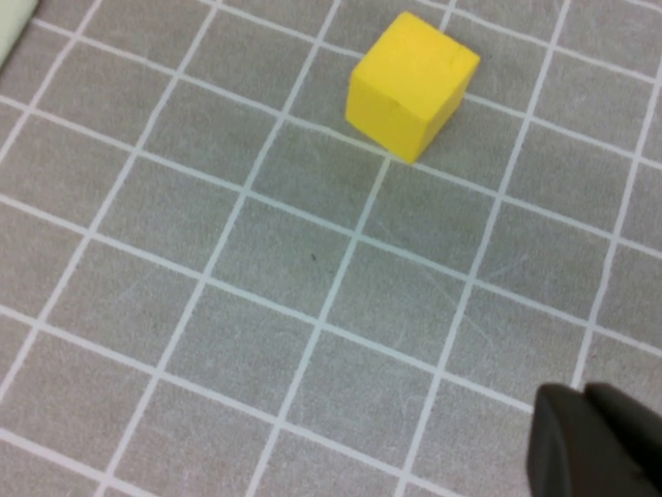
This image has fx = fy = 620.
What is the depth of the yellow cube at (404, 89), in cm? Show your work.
True size: about 4.9 cm
Endpoints: (371, 139), (443, 33)
Apparent size = sqrt((443 - 371)^2 + (139 - 33)^2) = 128 px
Depth = focal length * true size / apparent size = 620 * 4.9 / 128 = 23.7 cm
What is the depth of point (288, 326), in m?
0.240
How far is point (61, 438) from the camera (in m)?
0.225
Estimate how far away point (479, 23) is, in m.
0.287
